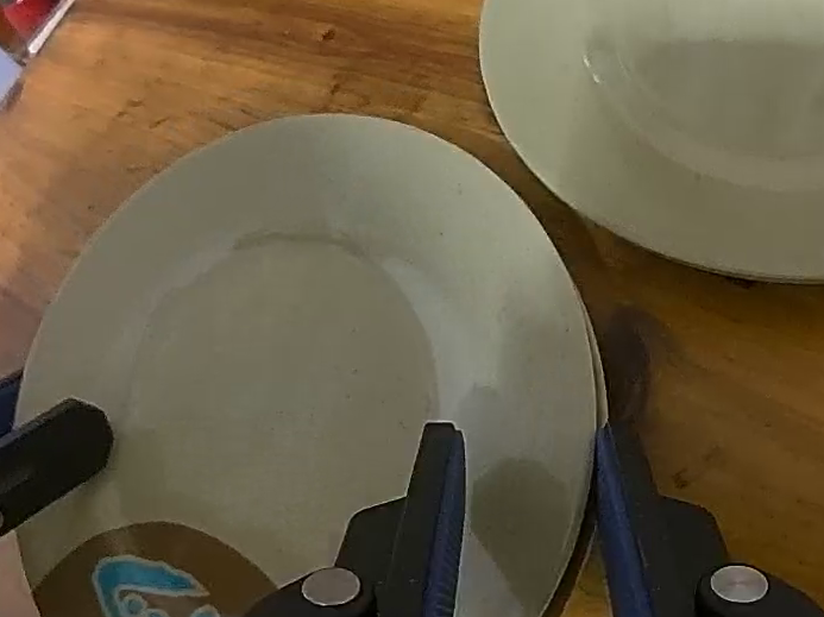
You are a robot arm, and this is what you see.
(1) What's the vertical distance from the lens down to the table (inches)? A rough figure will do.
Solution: The camera is 6 inches above the table.
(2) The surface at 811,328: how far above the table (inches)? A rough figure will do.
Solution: Relative to the table, the height of the surface at 811,328 is 0 inches.
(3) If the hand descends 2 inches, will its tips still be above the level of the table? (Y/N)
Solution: N
